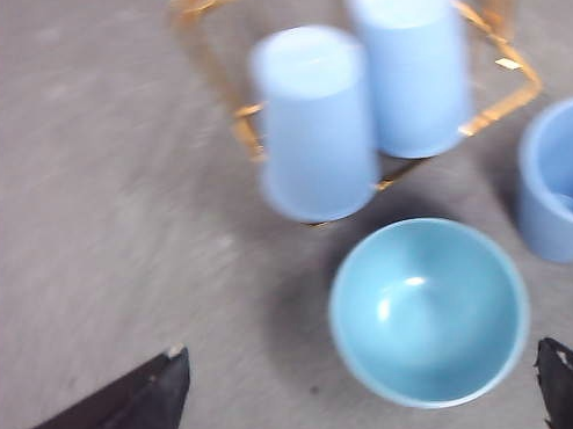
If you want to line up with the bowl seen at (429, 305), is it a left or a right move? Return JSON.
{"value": "right"}
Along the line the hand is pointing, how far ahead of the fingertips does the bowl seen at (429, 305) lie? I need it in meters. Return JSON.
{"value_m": 0.228}
